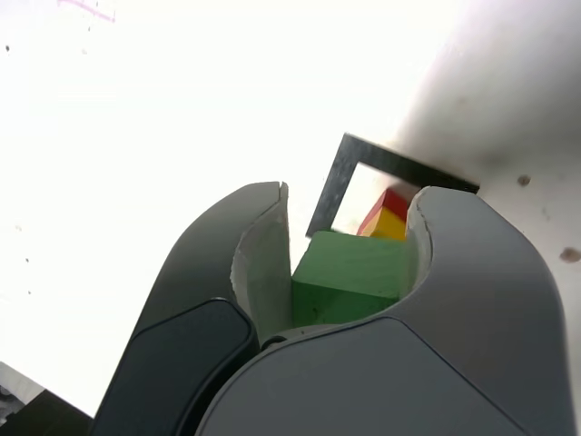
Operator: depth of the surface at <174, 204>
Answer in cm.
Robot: It's about 35.2 centimeters away.
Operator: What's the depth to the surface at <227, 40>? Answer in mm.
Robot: 276 millimeters or so.
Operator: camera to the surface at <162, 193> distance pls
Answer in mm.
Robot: 351 millimeters.
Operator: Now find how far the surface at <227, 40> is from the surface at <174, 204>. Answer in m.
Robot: Looks like 0.161 meters.
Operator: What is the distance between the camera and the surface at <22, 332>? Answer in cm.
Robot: It's about 53.9 centimeters away.
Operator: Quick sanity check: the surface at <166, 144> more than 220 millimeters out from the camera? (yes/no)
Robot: Yes
